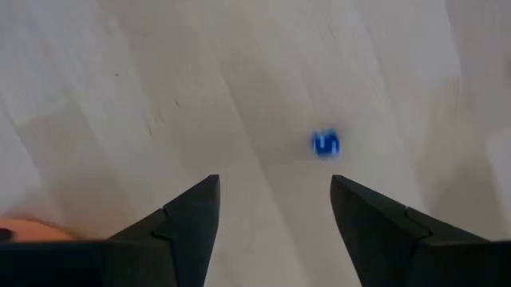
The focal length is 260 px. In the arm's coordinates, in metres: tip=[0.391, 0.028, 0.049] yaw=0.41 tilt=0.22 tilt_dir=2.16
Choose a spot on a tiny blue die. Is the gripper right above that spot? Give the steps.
Tiny blue die: pixel (326, 143)
Going straight down, the gripper lands at: (274, 158)
Offset right in the picture ≈ 0.033 m
Offset up in the picture ≈ 0.010 m
Picture right, in the arm's axes = (cos(yaw), sin(yaw)) = (cos(0.41), sin(0.41)) = (0.917, 0.399)
Picture up, in the arm's axes = (-sin(yaw), cos(yaw)) = (-0.399, 0.917)
Move = offset right × picture right + offset up × picture up = 0.033 × (0.917, 0.399) + 0.010 × (-0.399, 0.917) = (0.026, 0.022) m
Goal = tip + move = (0.391, 0.028) + (0.026, 0.022) = (0.417, 0.050) m
Distance to move = √(0.026² + 0.022²) = 0.034 m
Lined up (within 0.02 m)? 0.034 ≥ 0.02, so no
